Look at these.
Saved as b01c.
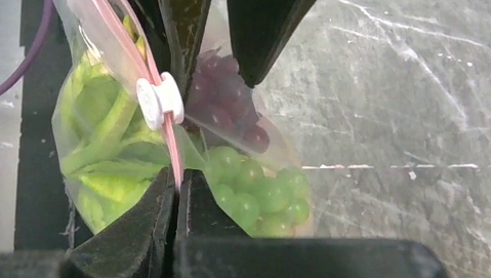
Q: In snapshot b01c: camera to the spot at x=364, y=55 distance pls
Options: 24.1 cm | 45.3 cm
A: 45.3 cm
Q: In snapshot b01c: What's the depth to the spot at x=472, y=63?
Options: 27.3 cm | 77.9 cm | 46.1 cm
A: 46.1 cm
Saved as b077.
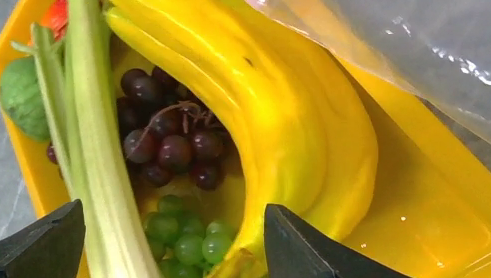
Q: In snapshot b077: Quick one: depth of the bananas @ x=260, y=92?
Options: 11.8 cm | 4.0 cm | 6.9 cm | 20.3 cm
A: 20.3 cm
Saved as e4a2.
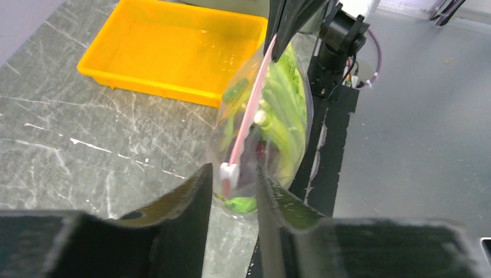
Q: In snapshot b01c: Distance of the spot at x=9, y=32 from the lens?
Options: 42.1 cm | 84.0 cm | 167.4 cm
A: 42.1 cm
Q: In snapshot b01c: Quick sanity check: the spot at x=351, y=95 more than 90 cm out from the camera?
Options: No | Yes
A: No
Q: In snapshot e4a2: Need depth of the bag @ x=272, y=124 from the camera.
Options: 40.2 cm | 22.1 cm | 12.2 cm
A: 22.1 cm
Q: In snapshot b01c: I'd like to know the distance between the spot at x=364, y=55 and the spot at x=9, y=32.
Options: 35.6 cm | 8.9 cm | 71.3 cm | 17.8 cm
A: 35.6 cm
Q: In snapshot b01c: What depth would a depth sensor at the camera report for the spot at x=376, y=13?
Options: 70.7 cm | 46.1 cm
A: 46.1 cm
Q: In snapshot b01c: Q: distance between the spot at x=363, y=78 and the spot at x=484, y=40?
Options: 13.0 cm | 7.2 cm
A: 13.0 cm
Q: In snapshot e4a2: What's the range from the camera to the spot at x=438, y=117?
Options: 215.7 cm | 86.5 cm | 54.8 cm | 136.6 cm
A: 54.8 cm
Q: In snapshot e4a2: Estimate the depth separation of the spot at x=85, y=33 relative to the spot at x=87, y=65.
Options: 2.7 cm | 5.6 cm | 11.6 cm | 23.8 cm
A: 11.6 cm
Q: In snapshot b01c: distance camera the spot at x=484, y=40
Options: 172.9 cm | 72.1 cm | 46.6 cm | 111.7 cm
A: 46.6 cm
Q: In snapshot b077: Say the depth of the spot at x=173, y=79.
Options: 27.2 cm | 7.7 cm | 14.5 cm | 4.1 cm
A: 27.2 cm
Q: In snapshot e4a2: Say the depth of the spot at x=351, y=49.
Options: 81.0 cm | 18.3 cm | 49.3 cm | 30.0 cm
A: 49.3 cm
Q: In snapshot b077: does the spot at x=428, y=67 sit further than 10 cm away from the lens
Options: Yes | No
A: Yes
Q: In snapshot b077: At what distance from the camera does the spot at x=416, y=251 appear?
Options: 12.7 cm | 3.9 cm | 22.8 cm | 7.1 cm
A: 22.8 cm
